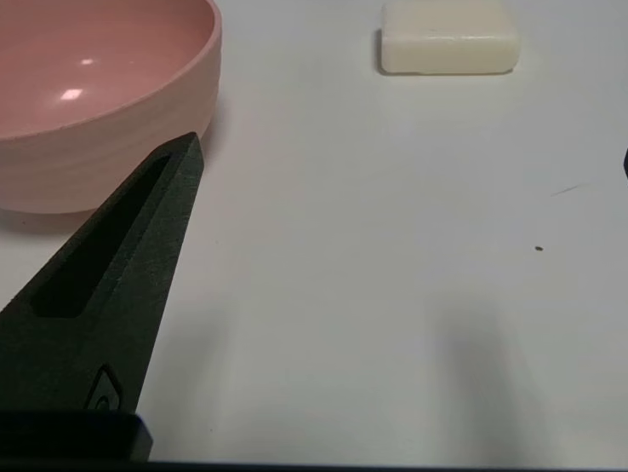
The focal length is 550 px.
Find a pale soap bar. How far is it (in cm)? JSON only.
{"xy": [449, 36], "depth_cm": 34.0}
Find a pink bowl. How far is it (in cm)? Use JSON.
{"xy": [40, 89], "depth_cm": 30.5}
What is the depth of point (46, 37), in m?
0.304
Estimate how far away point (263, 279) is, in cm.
24.0
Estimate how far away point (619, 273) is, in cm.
23.7
